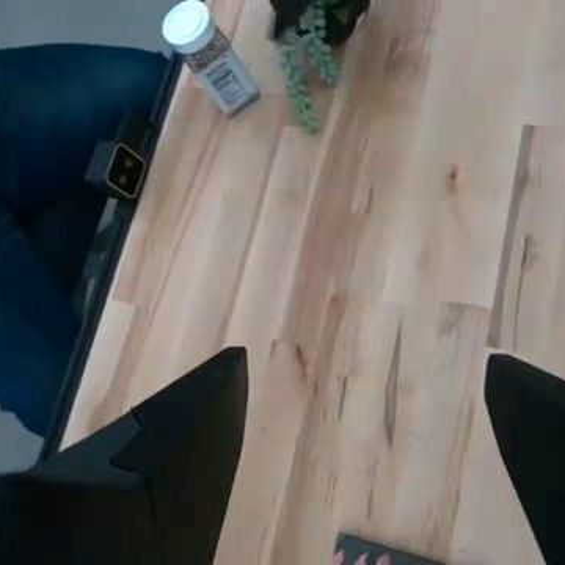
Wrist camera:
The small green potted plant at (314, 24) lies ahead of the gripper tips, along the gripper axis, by 407 millimeters.
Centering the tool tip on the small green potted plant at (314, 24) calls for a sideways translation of 18 millimeters to the left.
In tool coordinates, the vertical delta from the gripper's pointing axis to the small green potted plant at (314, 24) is 115 millimeters up.
